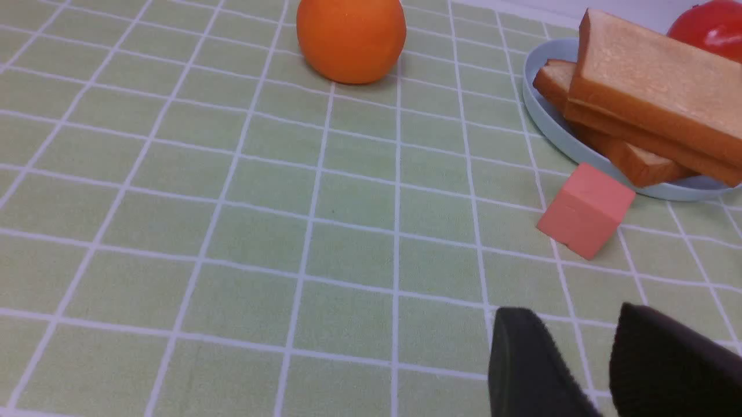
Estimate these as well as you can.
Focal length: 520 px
Q: Planning a pinch grasp on the coral block at (586, 209): how wide is it, in mm?
A: Approximately 36mm.
